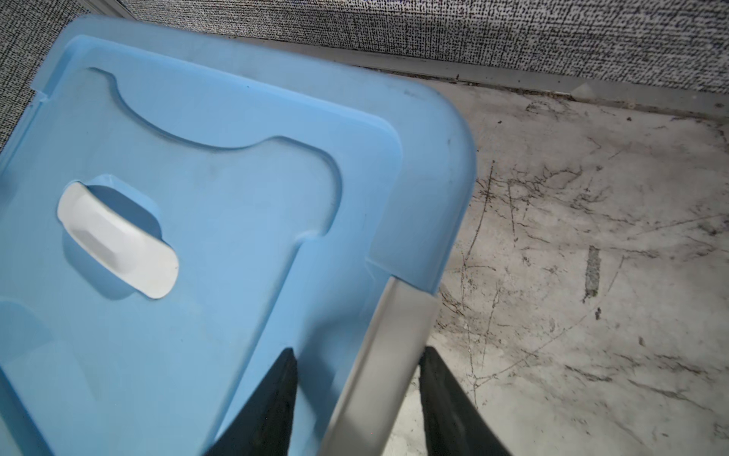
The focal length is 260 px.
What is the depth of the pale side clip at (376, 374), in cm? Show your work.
Real size ≈ 1.9 cm
Edge pixels: (353, 365), (407, 387)
Size in pixels = √((407 - 353)² + (387 - 365)²) = 58 px
Depth = focal length × real size / size in pixels = 260 × 1.9 / 58 = 8.5 cm
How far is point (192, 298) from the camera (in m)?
0.121
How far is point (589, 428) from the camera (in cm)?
19.8
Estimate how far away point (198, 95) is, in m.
0.142
